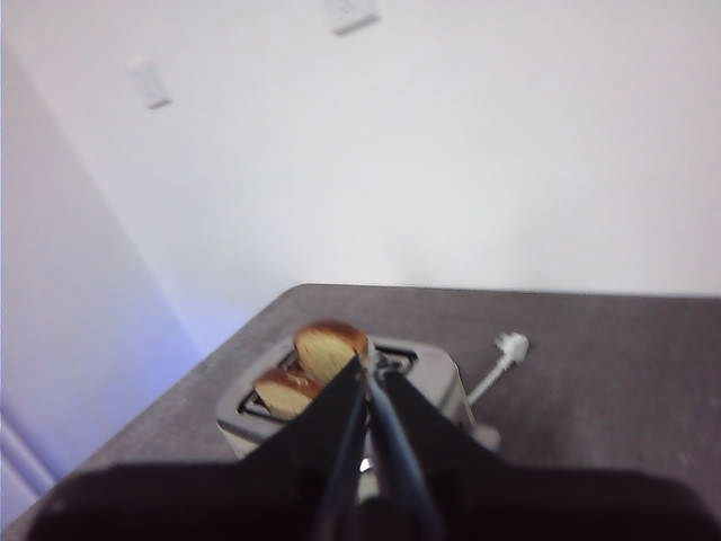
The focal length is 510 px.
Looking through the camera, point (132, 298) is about 61.5 inches away.
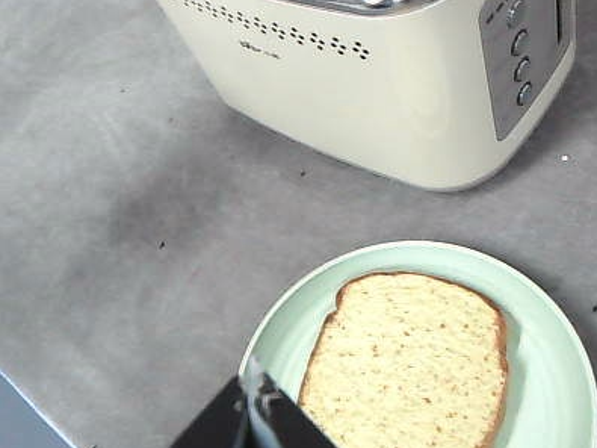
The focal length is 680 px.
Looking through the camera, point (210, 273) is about 19.4 inches away.
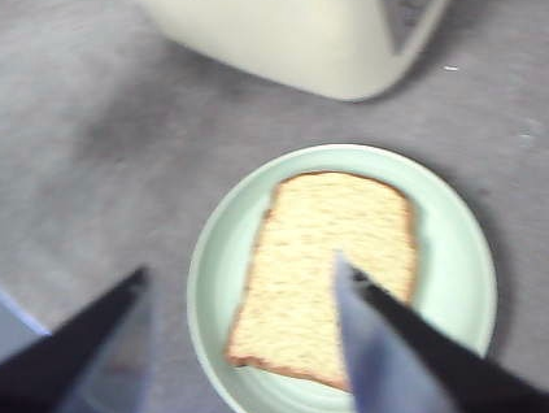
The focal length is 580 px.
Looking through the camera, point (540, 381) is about 14.0 inches away.
